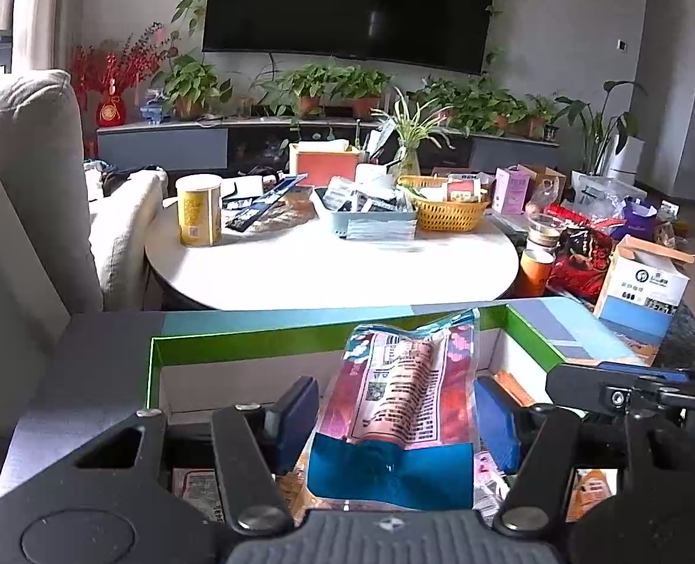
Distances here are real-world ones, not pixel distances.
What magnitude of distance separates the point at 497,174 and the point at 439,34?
890 millimetres

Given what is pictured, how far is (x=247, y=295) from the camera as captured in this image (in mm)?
662

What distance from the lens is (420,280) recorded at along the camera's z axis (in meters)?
0.735

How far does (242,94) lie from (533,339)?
2250mm

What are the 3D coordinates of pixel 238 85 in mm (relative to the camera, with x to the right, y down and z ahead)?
(-593, -1025, 2173)

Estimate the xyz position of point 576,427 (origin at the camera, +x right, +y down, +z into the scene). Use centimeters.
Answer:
(4.9, 3.2, 8.6)

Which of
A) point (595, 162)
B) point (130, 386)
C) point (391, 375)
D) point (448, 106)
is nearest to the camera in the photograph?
point (391, 375)

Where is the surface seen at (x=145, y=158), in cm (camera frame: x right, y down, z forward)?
(-100.0, -59.9, 199.9)

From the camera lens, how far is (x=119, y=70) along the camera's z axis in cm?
182.7

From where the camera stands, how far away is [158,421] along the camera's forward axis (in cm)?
9.1

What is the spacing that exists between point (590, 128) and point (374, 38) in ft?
5.353

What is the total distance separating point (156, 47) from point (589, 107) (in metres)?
2.704

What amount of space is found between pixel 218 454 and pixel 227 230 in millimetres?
821

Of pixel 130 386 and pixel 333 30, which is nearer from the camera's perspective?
pixel 130 386

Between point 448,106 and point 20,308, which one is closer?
point 20,308

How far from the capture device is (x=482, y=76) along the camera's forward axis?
2476 mm

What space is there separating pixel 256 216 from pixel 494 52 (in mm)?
2289

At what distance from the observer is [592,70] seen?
2.628 meters

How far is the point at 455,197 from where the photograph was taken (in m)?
0.919

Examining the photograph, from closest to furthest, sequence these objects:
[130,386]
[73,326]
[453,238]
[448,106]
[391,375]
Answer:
1. [391,375]
2. [130,386]
3. [73,326]
4. [453,238]
5. [448,106]

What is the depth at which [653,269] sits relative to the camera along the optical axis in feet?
2.060

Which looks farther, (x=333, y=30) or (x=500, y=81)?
(x=500, y=81)

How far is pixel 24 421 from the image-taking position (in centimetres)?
27.4
